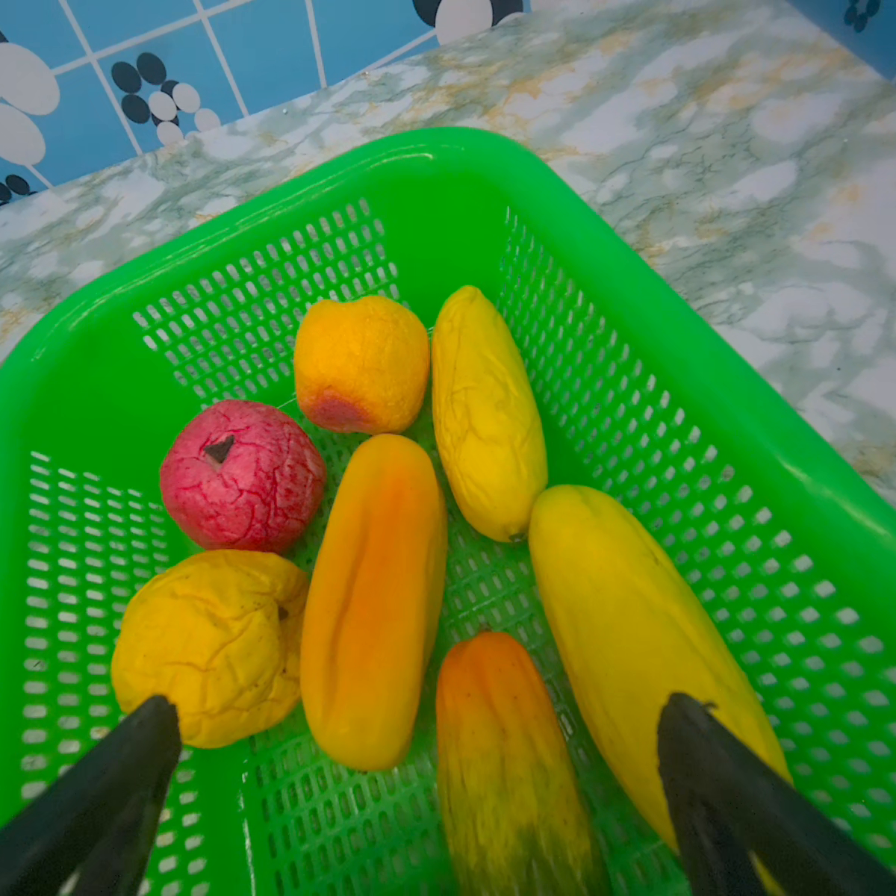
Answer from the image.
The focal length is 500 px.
(1) What's the approach-axis offset to the fruit from the fingertips in centimeters?
Solution: Around 7.9cm forward.
(2) Is the fruit rightward of where the gripper currently is? Reply YES or NO.
Solution: NO.
